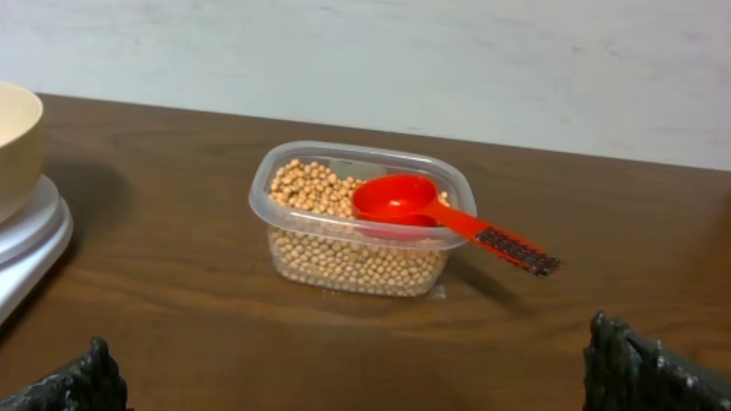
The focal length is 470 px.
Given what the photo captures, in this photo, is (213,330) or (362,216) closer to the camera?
(213,330)

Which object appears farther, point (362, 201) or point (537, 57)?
point (537, 57)

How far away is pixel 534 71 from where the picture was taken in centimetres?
57.6

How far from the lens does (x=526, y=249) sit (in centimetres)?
27.7

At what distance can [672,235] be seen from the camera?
48.8 cm

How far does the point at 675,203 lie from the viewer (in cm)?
55.1

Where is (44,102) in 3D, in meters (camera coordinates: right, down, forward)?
(-0.400, -0.129, 0.560)

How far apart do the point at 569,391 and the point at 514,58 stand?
39.9cm

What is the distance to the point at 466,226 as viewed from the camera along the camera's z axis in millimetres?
302

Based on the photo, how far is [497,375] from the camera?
0.992 feet

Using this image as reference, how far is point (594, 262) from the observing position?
0.426m

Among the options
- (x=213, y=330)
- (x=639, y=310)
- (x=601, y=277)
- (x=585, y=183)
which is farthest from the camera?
(x=585, y=183)

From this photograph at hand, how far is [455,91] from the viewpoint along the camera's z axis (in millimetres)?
589

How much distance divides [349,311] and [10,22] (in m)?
0.539

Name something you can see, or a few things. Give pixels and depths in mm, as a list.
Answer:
- tub (359, 227): 299 mm
- scoop (424, 206): 336 mm

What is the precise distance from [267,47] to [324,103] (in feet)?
0.319

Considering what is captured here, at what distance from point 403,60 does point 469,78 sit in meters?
0.085

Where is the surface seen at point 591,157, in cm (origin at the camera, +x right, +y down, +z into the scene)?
(29.9, -6.4, 63.8)
